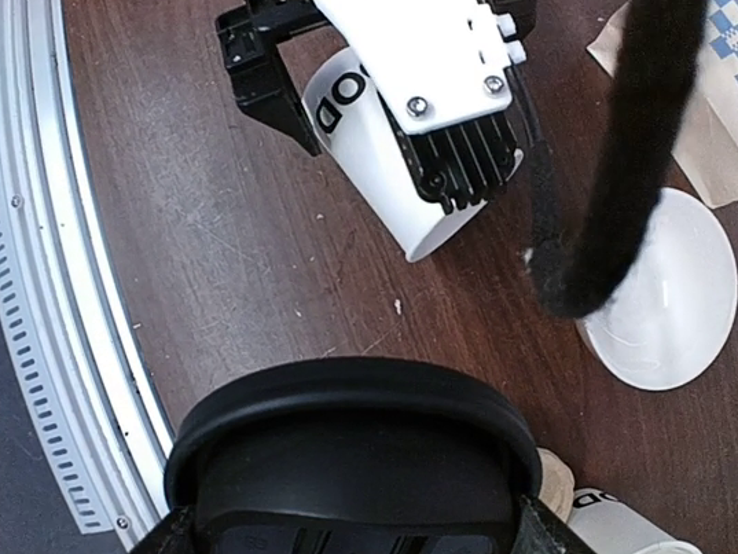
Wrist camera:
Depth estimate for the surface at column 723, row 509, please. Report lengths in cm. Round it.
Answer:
29 centimetres
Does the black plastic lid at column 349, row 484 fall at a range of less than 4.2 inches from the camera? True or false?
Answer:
true
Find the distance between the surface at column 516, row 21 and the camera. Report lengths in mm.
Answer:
178 millimetres
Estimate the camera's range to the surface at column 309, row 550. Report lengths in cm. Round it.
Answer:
8 centimetres
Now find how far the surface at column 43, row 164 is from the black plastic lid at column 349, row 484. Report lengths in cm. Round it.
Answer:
37 centimetres
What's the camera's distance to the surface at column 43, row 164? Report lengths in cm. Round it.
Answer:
31 centimetres
